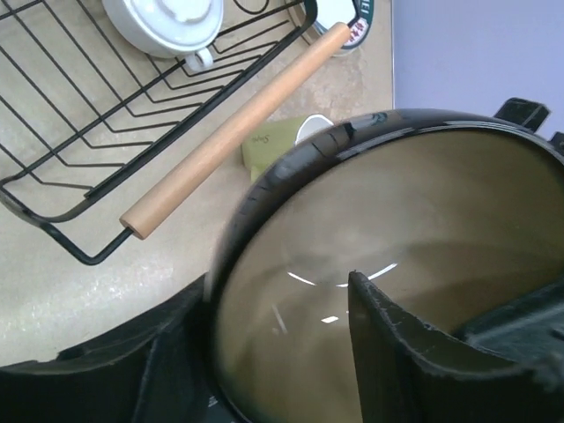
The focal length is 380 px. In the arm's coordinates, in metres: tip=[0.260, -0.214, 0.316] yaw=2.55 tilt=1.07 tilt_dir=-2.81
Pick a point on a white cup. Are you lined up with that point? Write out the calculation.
White cup: at (169, 26)
Where the gripper would land, going straight down: (286, 276)
Offset right in the picture ≈ 0.075 m (measured parallel to the ground, though from here the point appears left of the landing spot)
Offset up in the picture ≈ 0.181 m
Picture right, in the arm's axes = (cos(yaw), sin(yaw)) = (cos(2.55), sin(2.55)) = (-0.830, 0.558)
Picture up, in the arm's axes = (-sin(yaw), cos(yaw)) = (-0.558, -0.830)
Move = offset right × picture right + offset up × picture up = 0.075 × (-0.830, 0.558) + 0.181 × (-0.558, -0.830) = (-0.163, -0.108) m
New position = tip + move = (0.260, -0.214) + (-0.163, -0.108) = (0.097, -0.322) m
Length of the move = √((-0.163)² + (-0.108)²) = 0.196 m
Lined up (within 0.02 m)? 0.196 ≥ 0.02, so no
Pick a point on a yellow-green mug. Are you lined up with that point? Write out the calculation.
Yellow-green mug: at (278, 136)
Where the gripper would land, going straight down: (286, 276)
Offset right in the picture ≈ 0.208 m (measured parallel to the ground, though from here the point appears left of the landing spot)
Offset up in the picture ≈ 0.095 m
Picture right, in the arm's axes = (cos(yaw), sin(yaw)) = (cos(2.55), sin(2.55)) = (-0.830, 0.558)
Picture up, in the arm's axes = (-sin(yaw), cos(yaw)) = (-0.558, -0.830)
Move = offset right × picture right + offset up × picture up = 0.208 × (-0.830, 0.558) + 0.095 × (-0.558, -0.830) = (-0.226, 0.037) m
New position = tip + move = (0.260, -0.214) + (-0.226, 0.037) = (0.034, -0.177) m
Length of the move = √((-0.226)² + 0.037²) = 0.229 m
Lined up (within 0.02 m)? 0.229 ≥ 0.02, so no
